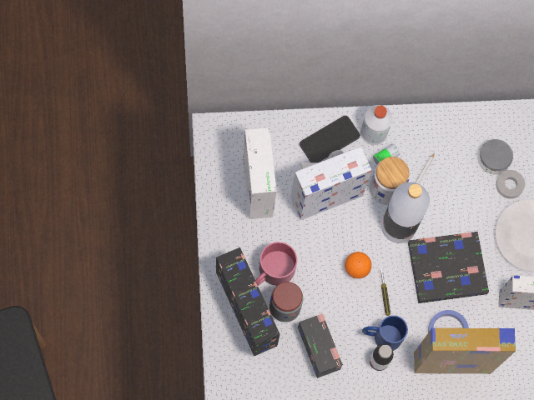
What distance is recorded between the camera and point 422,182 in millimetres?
3631

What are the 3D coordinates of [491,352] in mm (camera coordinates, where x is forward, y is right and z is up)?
(3217, 499, -338)

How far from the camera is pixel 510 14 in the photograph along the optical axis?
11.893 feet

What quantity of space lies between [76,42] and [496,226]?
1.704 m

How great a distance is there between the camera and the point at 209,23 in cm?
357.2

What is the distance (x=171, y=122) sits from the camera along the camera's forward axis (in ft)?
15.108

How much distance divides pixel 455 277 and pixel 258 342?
533mm

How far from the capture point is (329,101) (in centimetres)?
415.9

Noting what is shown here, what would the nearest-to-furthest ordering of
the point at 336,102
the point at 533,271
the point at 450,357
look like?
1. the point at 450,357
2. the point at 533,271
3. the point at 336,102

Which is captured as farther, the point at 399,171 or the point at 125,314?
the point at 125,314

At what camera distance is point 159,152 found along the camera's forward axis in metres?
4.575

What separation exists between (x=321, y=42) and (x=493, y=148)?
0.519 meters

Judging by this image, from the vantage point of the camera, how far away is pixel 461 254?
3.551 m

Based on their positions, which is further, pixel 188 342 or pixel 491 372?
pixel 188 342

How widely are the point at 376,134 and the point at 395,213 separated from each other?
270 millimetres

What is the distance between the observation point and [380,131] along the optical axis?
3.551 metres

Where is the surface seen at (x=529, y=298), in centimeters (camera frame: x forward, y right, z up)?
(343.7, 62.2, -23.4)
